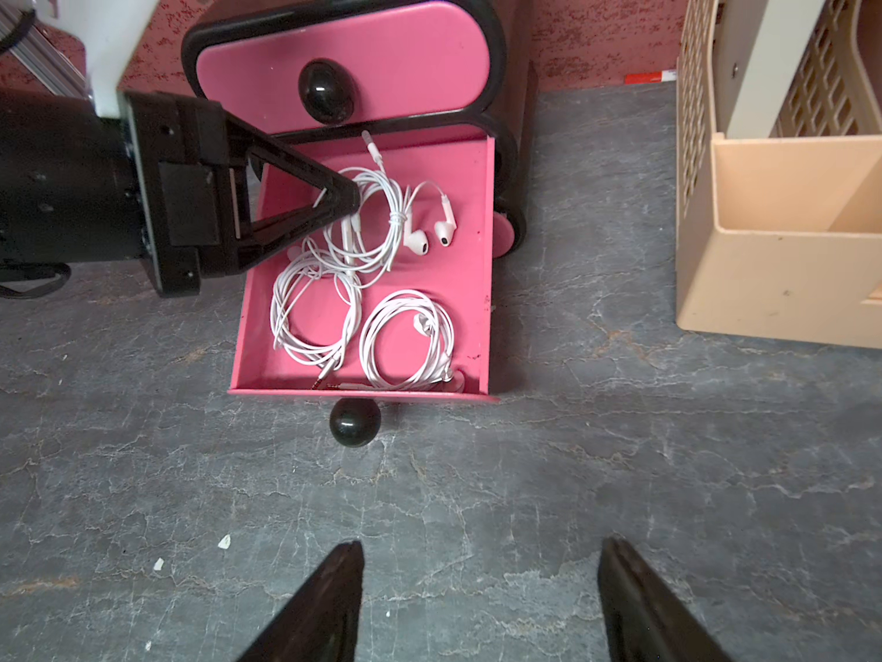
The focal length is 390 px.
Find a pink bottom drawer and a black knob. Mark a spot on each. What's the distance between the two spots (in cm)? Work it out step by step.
Pink bottom drawer: at (449, 272), depth ~ 26.8 cm
Black knob: at (325, 83), depth ~ 21.0 cm
Difference across the image ~ 10.5 cm
Depth difference = 26.8 - 21.0 = 5.8 cm
Total distance = sqrt(difference across the image**2 + depth difference**2) = sqrt(10.5**2 + 5.8**2) = 12.0 cm
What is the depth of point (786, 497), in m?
0.21
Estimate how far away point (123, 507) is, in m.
0.29
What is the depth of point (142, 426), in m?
0.33
